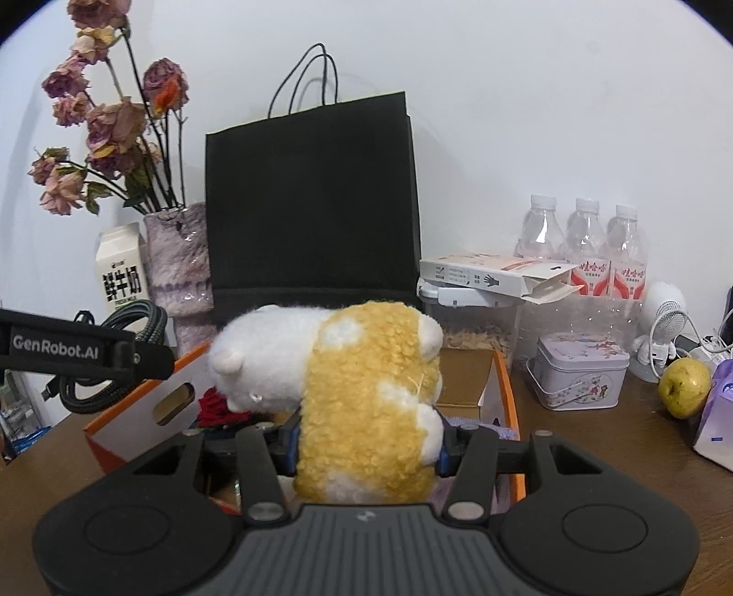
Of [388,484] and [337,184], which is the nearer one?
[388,484]

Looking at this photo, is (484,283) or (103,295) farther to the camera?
(103,295)

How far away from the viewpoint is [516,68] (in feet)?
1.013

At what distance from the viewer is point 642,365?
35.2cm

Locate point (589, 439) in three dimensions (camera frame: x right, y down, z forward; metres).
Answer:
(0.218, 0.107, 0.270)

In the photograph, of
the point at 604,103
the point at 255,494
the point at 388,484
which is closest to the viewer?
the point at 255,494

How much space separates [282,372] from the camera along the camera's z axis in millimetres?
135

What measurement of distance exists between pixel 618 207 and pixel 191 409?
56.8 cm

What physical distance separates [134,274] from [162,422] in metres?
0.224

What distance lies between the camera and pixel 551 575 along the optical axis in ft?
0.118

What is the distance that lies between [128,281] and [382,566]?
48.5cm

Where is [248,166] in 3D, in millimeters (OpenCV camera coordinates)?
(-132, -183, 332)

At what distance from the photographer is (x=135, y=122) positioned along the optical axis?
268 mm

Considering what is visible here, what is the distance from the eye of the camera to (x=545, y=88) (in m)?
0.309

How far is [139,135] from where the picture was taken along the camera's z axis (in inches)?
11.30

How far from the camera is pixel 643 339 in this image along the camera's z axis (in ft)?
1.122

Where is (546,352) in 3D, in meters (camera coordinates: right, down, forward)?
(0.192, 0.023, 0.329)

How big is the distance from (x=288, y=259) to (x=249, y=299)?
7.2 cm

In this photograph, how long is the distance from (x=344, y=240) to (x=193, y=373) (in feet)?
0.719

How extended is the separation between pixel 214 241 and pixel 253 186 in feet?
0.279

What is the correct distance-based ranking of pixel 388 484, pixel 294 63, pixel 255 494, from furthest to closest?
pixel 294 63 > pixel 388 484 > pixel 255 494

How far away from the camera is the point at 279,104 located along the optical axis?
39.4 centimetres

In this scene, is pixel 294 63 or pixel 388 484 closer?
pixel 388 484
